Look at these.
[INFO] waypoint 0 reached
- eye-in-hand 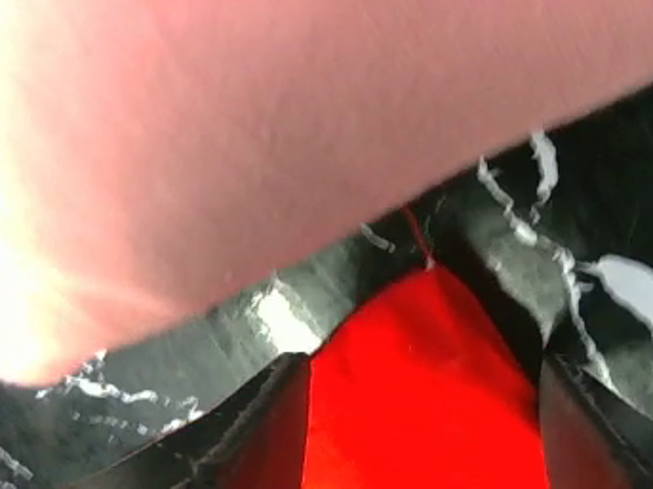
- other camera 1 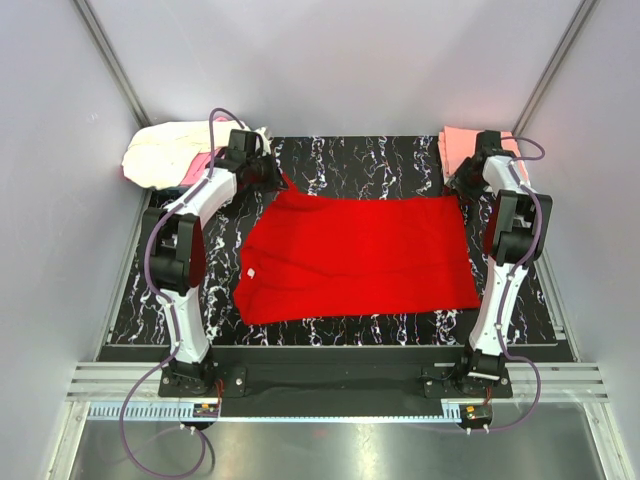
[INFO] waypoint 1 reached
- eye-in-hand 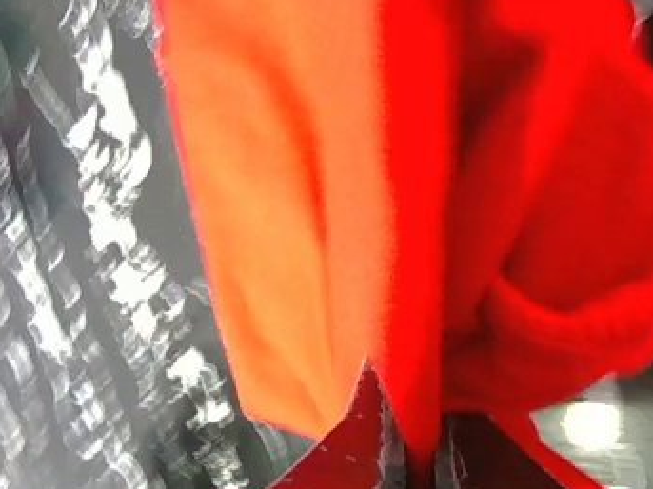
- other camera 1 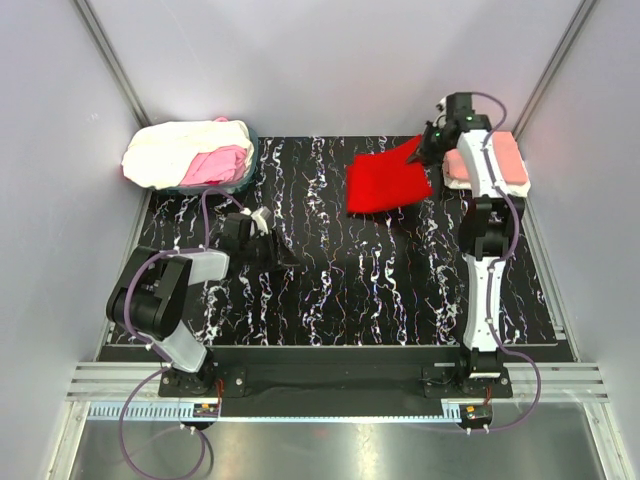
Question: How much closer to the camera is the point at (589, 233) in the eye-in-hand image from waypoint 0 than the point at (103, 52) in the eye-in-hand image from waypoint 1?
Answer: 0.226 m

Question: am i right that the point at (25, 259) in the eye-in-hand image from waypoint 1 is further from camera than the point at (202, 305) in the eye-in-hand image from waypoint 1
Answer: yep

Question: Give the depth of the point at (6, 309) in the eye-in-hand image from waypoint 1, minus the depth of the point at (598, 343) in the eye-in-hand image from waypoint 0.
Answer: 0.365 m

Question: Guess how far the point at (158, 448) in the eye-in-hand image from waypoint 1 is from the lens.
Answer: 0.449 m

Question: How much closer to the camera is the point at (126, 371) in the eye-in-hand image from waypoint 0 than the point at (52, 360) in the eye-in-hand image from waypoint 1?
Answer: 0.296 m

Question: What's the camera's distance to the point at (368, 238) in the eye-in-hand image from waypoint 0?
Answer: 0.151 m

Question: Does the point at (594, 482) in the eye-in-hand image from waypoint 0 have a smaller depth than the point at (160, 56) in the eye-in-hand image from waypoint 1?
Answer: yep

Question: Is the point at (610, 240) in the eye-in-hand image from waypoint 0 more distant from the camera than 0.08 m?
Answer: yep

